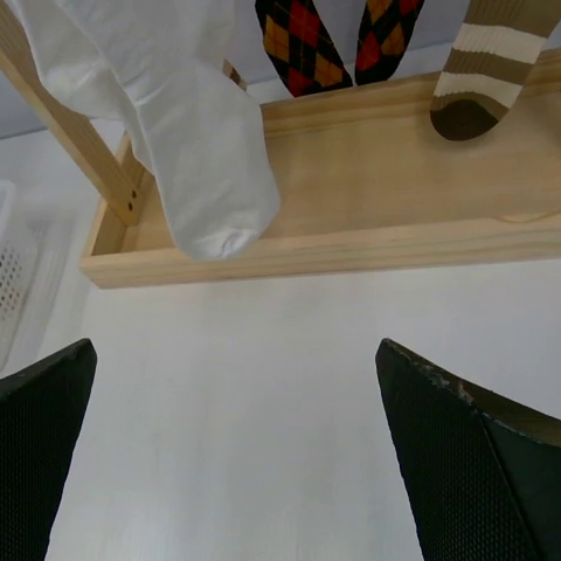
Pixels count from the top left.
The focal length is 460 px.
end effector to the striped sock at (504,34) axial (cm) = 35
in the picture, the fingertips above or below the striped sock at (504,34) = below
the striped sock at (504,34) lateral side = right
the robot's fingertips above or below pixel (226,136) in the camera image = below
